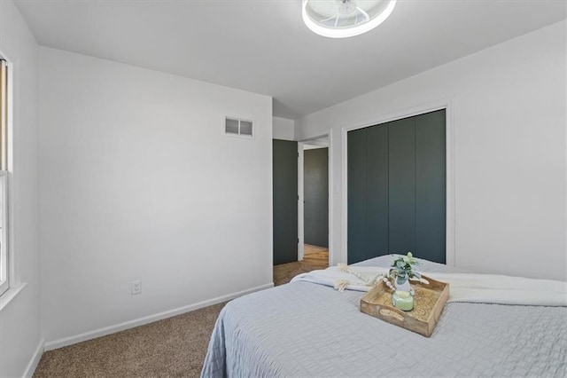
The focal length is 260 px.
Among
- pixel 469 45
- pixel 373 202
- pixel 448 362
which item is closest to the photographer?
pixel 448 362

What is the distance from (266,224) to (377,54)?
7.13 ft

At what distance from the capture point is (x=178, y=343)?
2.14 meters

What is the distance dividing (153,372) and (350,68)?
2.96m

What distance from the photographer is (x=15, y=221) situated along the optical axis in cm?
160

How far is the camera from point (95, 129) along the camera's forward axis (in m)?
2.23

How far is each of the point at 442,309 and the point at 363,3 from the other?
5.41 ft

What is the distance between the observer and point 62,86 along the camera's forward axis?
2.11 m

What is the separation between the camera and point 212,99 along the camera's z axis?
286 cm

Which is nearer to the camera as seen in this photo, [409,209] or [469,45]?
[469,45]

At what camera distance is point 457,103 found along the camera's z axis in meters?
2.36

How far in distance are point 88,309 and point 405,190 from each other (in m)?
3.23

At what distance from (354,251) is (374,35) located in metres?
2.50

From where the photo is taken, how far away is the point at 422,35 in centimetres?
197

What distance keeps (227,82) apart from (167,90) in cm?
62

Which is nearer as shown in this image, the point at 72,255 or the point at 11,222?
the point at 11,222

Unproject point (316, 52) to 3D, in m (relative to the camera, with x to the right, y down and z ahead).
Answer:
(0.28, -1.15, 2.20)

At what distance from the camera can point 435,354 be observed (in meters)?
0.94

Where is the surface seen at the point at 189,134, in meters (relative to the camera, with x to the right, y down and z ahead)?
(-0.98, -0.56, 2.70)

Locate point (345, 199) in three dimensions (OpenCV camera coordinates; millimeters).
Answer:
(842, 139, 3566)

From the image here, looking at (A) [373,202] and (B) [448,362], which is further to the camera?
(A) [373,202]

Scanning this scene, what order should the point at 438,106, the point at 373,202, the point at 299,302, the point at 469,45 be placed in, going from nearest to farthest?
the point at 299,302
the point at 469,45
the point at 438,106
the point at 373,202

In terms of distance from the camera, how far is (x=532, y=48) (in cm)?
194
